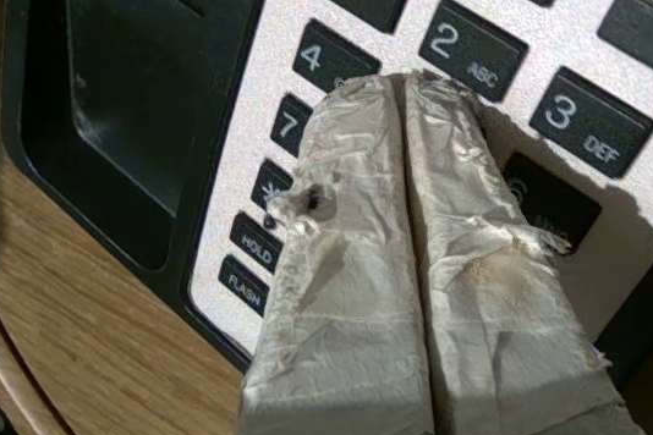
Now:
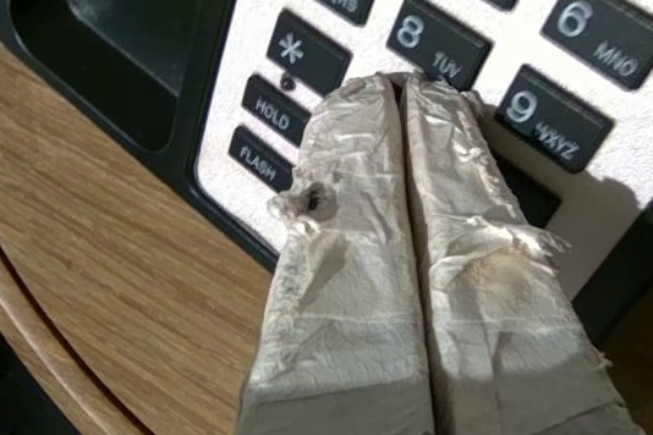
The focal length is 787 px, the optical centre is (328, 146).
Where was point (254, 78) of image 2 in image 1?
[241, 215]
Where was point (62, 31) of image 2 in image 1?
[69, 151]
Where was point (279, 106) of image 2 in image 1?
[263, 241]
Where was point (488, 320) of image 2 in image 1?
on the gripper
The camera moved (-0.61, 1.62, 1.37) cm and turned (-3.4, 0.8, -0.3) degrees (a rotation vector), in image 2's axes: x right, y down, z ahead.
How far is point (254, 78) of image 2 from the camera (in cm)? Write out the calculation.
In image 1: (241, 215)
Lens distortion: small
Corrected for the turn = (241, 215) rotated by (3.4, -0.8, 0.3) degrees = (230, 168)
Shift in y = 168 − 78 = 90 px
Pixels from centre = 168 − 146 = 22 px
Depth = (focal length × move down − pixels from centre × move ahead) ÷ shift = (787 × 1.62 − 22 × 1.37) ÷ 90 = (1274.94 − 30.14) ÷ 90 = 1244.8 ÷ 90 = 13.8 cm
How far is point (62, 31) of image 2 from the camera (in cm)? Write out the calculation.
In image 1: (69, 151)
Lens distortion: small
Corrected for the turn = (69, 151) rotated by (3.4, -0.8, 0.3) degrees = (56, 103)
Shift in y = 103 − 31 = 72 px
Pixels from centre = 103 − 146 = -43 px
Depth = (focal length × move down − pixels from centre × move ahead) ÷ shift = (787 × 1.62 − (-43) × 1.37) ÷ 72 = (1274.94 − (-58.91)) ÷ 72 = 1333.85 ÷ 72 = 18.5 cm
